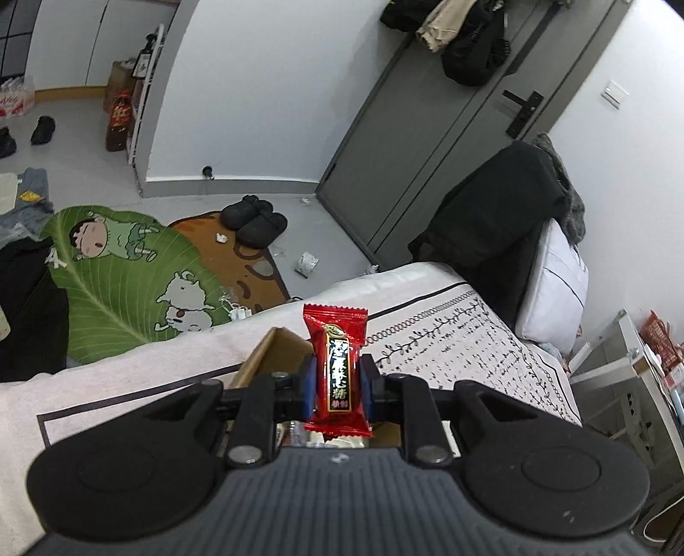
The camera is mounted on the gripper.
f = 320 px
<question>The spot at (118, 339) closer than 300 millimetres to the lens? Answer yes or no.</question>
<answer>No</answer>
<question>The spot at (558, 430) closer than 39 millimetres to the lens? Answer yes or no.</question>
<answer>No</answer>
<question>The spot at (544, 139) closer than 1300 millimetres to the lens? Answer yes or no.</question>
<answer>Yes</answer>
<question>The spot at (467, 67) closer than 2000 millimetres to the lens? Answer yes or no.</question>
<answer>Yes</answer>
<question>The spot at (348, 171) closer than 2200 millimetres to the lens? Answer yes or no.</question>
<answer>Yes</answer>
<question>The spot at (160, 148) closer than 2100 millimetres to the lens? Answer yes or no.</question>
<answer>Yes</answer>
